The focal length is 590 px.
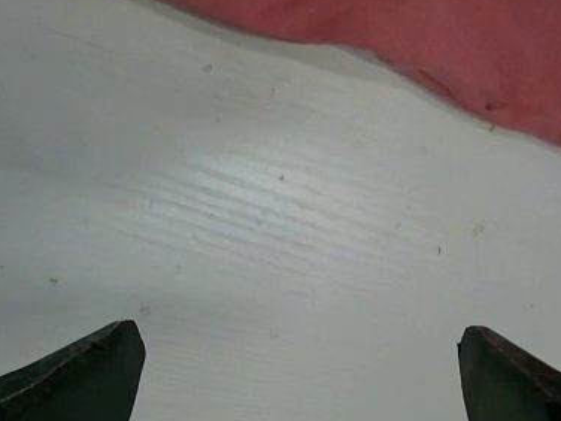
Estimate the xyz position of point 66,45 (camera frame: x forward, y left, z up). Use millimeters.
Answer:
(186, 64, 49)

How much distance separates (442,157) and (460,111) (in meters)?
0.019

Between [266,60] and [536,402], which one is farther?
[266,60]

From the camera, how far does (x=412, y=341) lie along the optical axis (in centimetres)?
26.7

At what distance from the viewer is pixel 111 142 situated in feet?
0.655

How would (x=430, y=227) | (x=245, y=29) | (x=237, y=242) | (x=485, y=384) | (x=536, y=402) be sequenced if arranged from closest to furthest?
(x=536, y=402) < (x=485, y=384) < (x=245, y=29) < (x=237, y=242) < (x=430, y=227)

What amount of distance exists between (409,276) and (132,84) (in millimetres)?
137

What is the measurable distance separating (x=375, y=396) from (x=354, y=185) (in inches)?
4.35

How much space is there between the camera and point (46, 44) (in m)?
0.185

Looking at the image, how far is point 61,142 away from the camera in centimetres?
19.6

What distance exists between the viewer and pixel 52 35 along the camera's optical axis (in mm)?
184

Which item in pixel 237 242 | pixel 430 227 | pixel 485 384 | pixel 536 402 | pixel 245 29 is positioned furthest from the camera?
pixel 430 227

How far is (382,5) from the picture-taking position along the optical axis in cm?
20.1

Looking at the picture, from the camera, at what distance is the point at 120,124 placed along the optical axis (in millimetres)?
198

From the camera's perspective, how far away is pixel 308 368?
0.843 ft

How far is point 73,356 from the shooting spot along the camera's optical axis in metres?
0.117

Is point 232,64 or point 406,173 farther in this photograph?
point 406,173

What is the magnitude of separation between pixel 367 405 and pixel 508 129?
0.142 m

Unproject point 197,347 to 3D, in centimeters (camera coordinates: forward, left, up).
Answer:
(23.8, 3.4, -5.6)

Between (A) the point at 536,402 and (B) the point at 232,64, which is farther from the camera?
(B) the point at 232,64

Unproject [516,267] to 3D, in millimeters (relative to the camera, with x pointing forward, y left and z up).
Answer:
(267, -111, -27)

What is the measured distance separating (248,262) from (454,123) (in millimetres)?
97

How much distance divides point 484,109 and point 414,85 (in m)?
0.032
